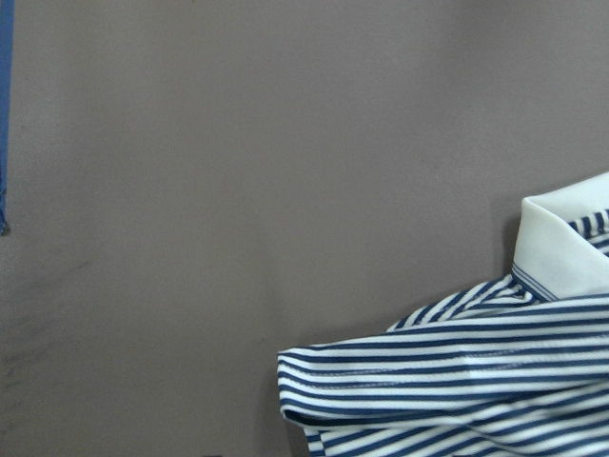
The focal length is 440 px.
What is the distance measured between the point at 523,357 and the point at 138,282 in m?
0.20

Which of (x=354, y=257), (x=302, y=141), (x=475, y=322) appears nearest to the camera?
(x=475, y=322)

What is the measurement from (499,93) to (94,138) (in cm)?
24.6

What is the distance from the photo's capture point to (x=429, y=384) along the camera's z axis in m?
0.21

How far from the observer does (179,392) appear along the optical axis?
0.719 ft

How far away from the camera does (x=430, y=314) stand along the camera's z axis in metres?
0.23

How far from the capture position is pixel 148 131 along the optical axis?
0.870 ft

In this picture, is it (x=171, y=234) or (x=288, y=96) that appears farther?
(x=288, y=96)

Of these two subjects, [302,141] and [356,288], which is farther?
[302,141]

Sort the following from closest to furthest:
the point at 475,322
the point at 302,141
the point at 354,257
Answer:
the point at 475,322, the point at 354,257, the point at 302,141

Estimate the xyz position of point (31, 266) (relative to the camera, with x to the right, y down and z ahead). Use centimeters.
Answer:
(-14.8, 1.9, 24.0)

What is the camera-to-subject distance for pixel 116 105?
0.890 feet

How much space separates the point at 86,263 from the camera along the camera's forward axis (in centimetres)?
24.0

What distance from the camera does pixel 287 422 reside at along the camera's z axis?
21.4 cm

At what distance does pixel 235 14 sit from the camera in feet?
0.96

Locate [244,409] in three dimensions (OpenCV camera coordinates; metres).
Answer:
(-0.030, 0.087, 0.216)

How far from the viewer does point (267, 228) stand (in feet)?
0.81

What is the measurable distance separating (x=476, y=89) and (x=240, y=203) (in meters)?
0.16

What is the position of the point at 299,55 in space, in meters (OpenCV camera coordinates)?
(-0.004, -0.112, 0.282)

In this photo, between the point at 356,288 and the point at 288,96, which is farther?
the point at 288,96

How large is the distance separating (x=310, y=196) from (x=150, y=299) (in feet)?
0.34

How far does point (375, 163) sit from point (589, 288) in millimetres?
127

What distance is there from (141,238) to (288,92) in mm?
124
